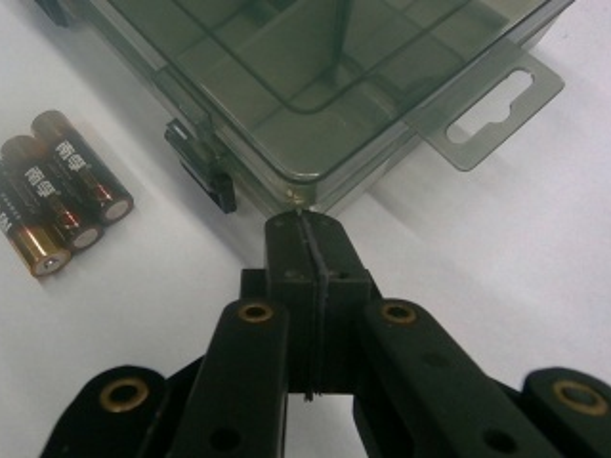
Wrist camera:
Input: If this picture were rotated 90 degrees counterclockwise, which of the copper-topped battery at pixel x=83, y=166 or the black battery at pixel x=33, y=237 would be further left?
Output: The copper-topped battery.
Input: In a list sorted by increasing x-coordinate, would an object exactly at the image centre come before or after the copper-topped battery at pixel x=83, y=166?
Output: After.
